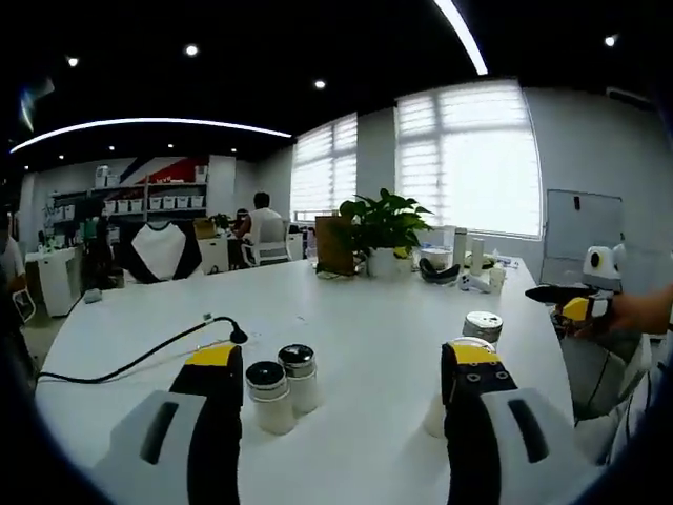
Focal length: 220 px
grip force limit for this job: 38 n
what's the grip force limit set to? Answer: 38 n
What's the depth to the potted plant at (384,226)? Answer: 86.5 cm, roughly.
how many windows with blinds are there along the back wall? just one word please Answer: two
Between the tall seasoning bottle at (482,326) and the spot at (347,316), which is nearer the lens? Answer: That's the tall seasoning bottle.
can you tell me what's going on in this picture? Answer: a two-jawed gripper with yellow markings reaches over a white table holding some small shaker-style containers, a black cable and a leafy plant, in an office with a black ceiling and people in the background.
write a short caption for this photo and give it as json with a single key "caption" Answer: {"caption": "gripper working over a white table in a bright office"}
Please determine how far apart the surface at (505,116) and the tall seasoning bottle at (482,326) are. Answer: approx 251.9 cm
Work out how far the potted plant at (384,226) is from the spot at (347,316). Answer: That's roughly 44.5 cm.
